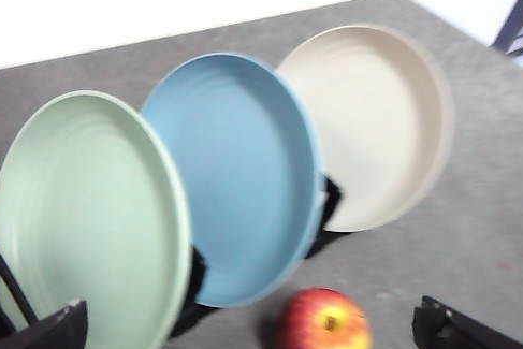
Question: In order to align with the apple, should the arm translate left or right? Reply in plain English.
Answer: The apple is positioned to the gripper's right.

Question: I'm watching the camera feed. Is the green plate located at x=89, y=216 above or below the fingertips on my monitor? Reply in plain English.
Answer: In the 2D image, the green plate located at x=89, y=216 is above the fingertips.

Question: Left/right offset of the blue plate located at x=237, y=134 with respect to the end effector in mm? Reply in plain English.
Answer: Compared with the fingertips, the blue plate located at x=237, y=134 sits off to the side by 13 mm left.

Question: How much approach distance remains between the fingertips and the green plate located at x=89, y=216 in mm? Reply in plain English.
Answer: Only counting the approach direction, the green plate located at x=89, y=216 is forward of the fingertip plane by 229 mm.

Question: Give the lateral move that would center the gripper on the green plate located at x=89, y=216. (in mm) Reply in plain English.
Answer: The TCP must translate sideways to align with the green plate located at x=89, y=216, by 123 mm left.

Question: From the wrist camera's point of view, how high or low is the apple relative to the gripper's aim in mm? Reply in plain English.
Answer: Looking through the wrist camera, the vertical separation between the gripper's forward line and the apple is 141 mm down.

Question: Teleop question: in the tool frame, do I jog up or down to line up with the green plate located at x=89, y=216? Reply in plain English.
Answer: In the gripper's frame, the vertical direction toward the green plate located at x=89, y=216 is down.

